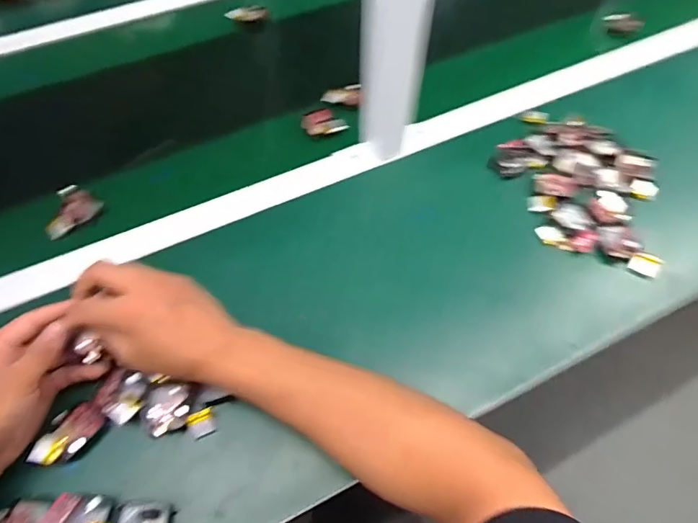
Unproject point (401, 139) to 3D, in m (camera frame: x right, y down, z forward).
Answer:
(0.063, -0.145, 0.556)

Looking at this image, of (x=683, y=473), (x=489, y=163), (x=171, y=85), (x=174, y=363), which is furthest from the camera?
(x=683, y=473)

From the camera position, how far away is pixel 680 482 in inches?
40.80

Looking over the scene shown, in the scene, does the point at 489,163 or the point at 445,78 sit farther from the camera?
the point at 445,78

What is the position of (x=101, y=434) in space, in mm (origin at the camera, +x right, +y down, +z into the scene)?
(-212, 148, 400)

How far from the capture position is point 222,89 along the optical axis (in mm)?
788

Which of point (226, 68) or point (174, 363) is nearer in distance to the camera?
point (174, 363)

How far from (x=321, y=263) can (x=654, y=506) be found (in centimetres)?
102.4

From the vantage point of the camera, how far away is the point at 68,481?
0.383 m

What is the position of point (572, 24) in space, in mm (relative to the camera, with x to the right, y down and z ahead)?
(334, -354, 699)

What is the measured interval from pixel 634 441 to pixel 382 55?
1.120 m

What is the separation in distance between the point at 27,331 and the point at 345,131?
15.64 inches

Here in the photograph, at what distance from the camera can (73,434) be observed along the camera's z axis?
397mm

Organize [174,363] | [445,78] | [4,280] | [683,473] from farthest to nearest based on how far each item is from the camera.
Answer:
[683,473], [445,78], [4,280], [174,363]

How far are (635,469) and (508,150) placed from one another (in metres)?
0.949

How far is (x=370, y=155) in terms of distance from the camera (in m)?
0.560

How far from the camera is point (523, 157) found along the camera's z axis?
1.837 ft

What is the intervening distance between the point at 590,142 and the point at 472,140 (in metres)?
0.134

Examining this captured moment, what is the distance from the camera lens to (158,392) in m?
0.416

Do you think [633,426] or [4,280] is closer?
[4,280]

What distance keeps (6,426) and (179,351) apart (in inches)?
5.43

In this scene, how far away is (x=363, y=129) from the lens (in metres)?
0.558

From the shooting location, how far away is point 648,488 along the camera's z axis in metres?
1.073
